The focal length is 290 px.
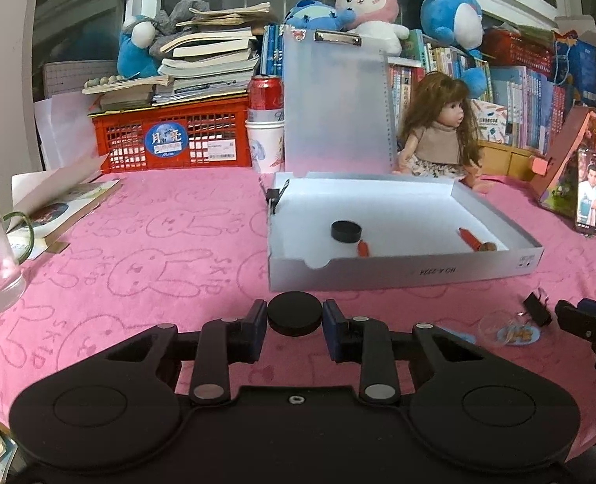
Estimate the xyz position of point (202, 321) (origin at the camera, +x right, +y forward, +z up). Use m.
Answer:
(-0.072, 0.208, -0.061)

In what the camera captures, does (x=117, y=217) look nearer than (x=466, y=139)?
Yes

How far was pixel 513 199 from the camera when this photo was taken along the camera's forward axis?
0.487 metres

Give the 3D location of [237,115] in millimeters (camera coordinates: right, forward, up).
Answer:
(-120, 530, 249)

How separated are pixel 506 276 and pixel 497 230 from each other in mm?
101

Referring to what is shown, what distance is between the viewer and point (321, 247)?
0.984ft

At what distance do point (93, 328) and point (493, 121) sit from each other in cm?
81.8

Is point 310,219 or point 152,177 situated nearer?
point 310,219

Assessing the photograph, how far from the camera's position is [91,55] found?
46.3 centimetres

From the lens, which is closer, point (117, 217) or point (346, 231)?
point (346, 231)

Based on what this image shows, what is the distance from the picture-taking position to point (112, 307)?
21.0 centimetres

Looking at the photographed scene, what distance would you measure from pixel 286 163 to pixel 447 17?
540mm

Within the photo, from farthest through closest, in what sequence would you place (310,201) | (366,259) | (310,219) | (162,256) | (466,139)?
(466,139)
(310,201)
(310,219)
(162,256)
(366,259)

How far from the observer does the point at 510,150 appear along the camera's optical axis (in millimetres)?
565

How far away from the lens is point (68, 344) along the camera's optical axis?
0.546 feet

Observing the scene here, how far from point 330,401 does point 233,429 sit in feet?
0.074

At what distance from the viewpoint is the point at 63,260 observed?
0.863ft

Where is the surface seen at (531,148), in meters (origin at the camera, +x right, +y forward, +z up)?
(0.650, 0.586, 0.254)

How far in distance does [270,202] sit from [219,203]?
0.395ft

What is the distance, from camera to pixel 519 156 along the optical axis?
0.564 meters

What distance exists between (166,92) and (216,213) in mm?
336

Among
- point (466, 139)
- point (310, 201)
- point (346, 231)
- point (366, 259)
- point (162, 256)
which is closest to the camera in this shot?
point (366, 259)

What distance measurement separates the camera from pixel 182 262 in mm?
274
